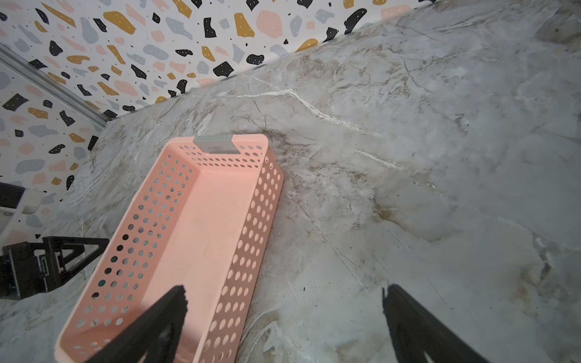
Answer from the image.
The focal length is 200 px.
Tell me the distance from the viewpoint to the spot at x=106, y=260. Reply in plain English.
The camera is separated from the spot at x=106, y=260 by 28.1 cm.
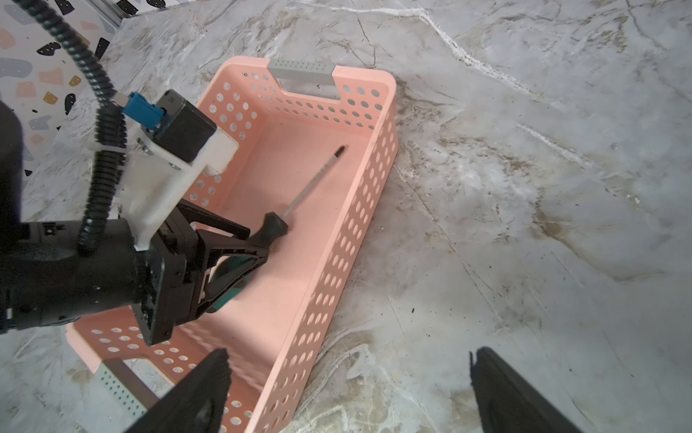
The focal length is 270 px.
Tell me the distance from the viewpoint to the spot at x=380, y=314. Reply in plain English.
The camera is separated from the spot at x=380, y=314 by 24.1 cm.
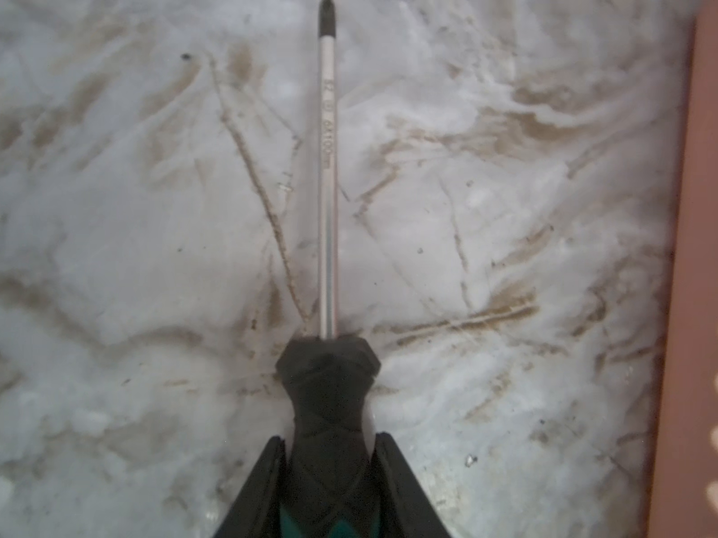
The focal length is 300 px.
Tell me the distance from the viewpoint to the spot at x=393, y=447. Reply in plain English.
The camera is separated from the spot at x=393, y=447 by 8.5 cm.
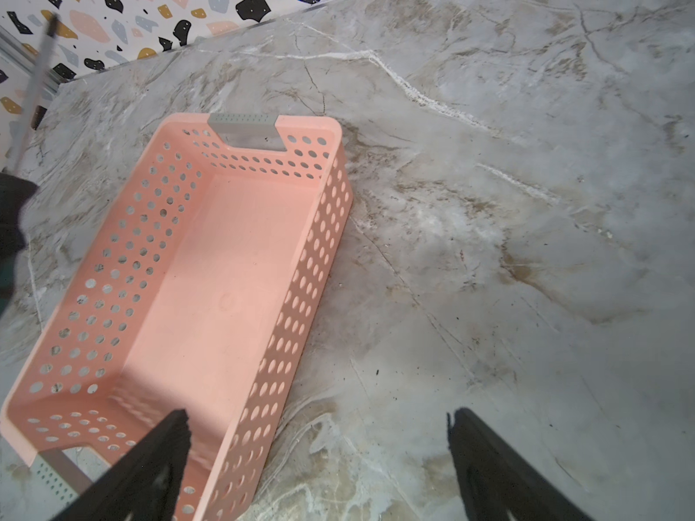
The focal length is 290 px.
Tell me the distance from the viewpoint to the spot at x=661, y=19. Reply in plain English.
The camera is separated from the spot at x=661, y=19 by 27.5 cm.
